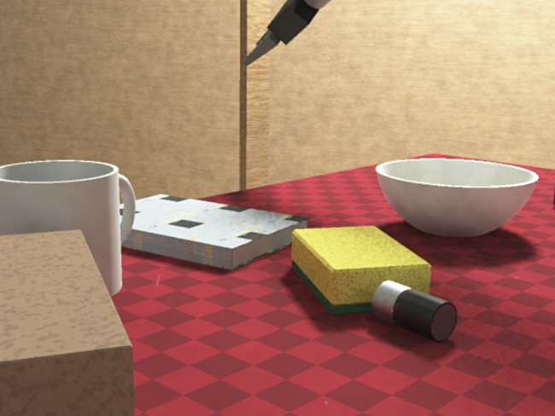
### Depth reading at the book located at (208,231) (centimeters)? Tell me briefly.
The depth of the book located at (208,231) is 64.7 centimeters.

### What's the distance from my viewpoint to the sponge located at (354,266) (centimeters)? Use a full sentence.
In this image, the depth of the sponge located at (354,266) is roughly 50.8 centimeters.

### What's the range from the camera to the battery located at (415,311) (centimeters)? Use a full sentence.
The distance from the camera to the battery located at (415,311) is 46.4 centimeters.

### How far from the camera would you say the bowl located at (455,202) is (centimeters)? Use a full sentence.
By my estimate, the bowl located at (455,202) is 66.4 centimeters from the camera.

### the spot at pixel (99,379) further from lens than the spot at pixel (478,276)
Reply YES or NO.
NO

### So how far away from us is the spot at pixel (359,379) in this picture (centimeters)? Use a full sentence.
The z-distance from the camera to the spot at pixel (359,379) is 41.3 centimeters.

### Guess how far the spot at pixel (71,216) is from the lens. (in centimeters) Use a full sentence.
The camera is separated from the spot at pixel (71,216) by 50.0 centimeters.

